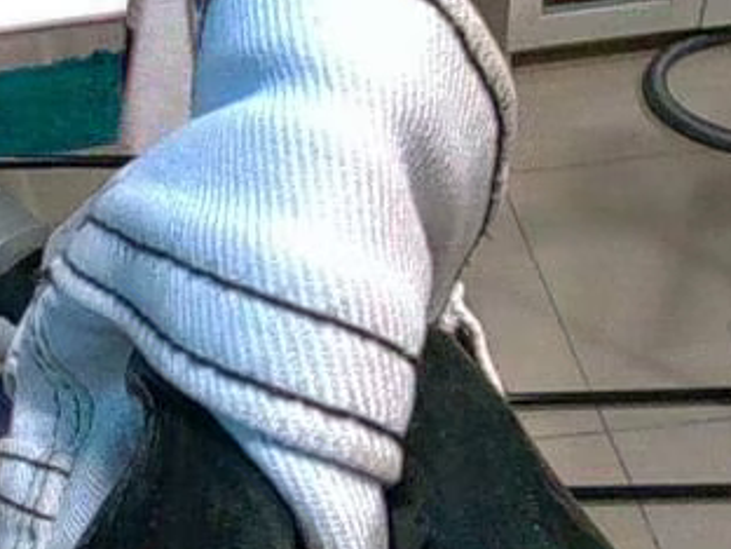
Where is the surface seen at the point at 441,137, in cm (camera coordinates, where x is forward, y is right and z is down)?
(7.6, 0.6, -1.1)

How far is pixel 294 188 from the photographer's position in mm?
67

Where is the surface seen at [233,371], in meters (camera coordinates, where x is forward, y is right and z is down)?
(0.065, -0.009, 0.007)

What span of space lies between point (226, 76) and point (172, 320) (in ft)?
0.070

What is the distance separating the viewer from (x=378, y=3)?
74mm

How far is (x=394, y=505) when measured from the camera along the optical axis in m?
0.067

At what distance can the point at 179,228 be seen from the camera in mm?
70

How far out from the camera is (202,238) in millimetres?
68

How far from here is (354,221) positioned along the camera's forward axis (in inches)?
2.62

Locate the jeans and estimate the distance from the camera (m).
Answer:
(296, 280), 0.064 m

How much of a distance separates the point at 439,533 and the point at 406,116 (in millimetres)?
31

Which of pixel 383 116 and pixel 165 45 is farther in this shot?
pixel 165 45

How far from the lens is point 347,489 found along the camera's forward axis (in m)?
0.063

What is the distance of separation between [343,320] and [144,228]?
0.065 ft

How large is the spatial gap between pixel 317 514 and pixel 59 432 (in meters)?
0.058

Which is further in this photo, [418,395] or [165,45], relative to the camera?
[165,45]

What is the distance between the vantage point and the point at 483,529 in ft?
0.209

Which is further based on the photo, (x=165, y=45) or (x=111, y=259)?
(x=165, y=45)
